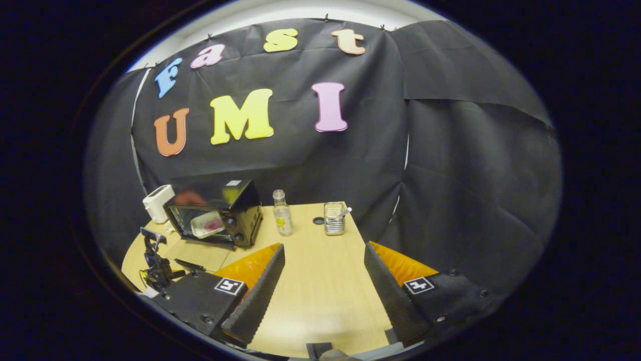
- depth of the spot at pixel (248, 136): 714 millimetres
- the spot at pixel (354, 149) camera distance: 818 millimetres
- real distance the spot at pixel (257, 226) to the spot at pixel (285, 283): 320 millimetres
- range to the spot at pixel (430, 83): 503 millimetres
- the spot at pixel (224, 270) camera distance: 84 millimetres
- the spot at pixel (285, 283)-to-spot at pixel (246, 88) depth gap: 268 millimetres
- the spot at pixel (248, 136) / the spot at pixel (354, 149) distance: 563 millimetres
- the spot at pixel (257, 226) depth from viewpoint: 600 millimetres
